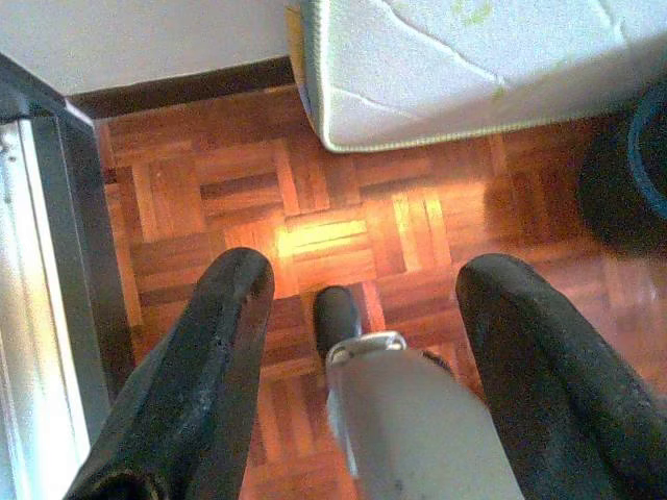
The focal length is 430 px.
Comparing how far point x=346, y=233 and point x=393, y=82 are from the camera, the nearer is point x=393, y=82.
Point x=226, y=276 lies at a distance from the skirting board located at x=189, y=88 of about 61.6 cm.
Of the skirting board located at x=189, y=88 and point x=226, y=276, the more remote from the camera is the skirting board located at x=189, y=88.
